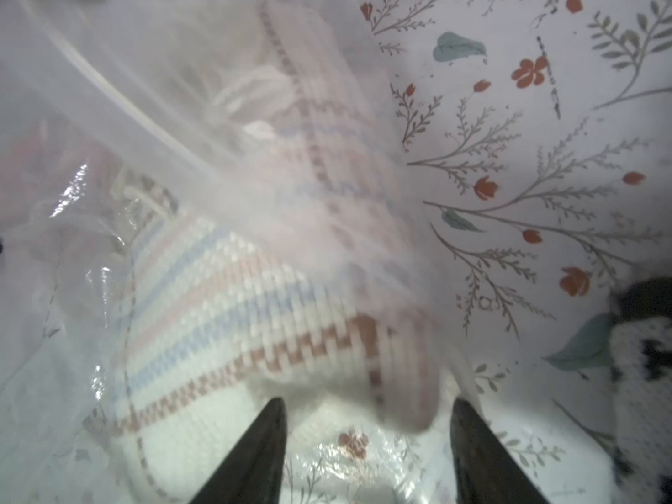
Does the spot at pixel column 349, row 484 lie beyond 30 cm of the camera?
Options: Yes | No
Answer:
No
Depth check: is the spot at pixel column 472, row 273 in front of the spot at pixel column 477, row 462 from the camera's point of view?
Options: Yes | No
Answer:
No
Let me check the distance from the spot at pixel column 349, row 484 to the spot at pixel column 445, row 142.
Options: 8.6 cm | 17.7 cm
Answer:
17.7 cm
